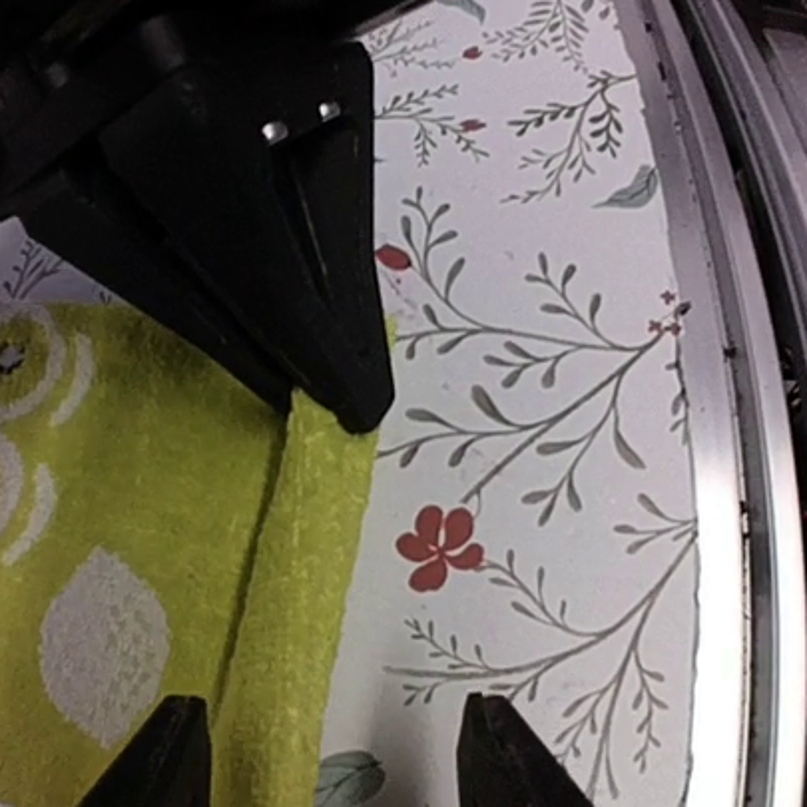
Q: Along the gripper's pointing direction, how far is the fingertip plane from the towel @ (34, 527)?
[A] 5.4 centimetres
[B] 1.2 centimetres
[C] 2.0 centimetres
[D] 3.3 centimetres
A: A
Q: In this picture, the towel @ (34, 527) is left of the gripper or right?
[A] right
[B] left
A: B
